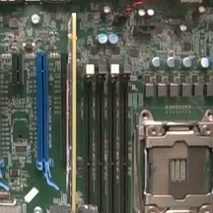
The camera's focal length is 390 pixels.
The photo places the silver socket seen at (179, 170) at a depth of 35 cm.
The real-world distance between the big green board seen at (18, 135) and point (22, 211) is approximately 7 cm.
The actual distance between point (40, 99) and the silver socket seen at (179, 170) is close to 13 cm.
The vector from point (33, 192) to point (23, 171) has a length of 2 cm.
